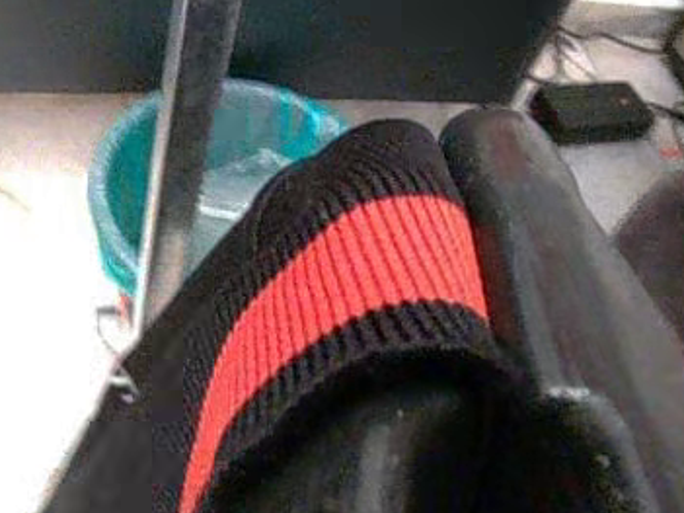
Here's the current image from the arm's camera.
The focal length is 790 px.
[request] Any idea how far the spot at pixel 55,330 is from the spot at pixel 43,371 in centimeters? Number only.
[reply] 4.5
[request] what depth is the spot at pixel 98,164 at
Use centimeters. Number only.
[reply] 63.8
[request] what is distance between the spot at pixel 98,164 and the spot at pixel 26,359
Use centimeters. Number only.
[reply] 23.4
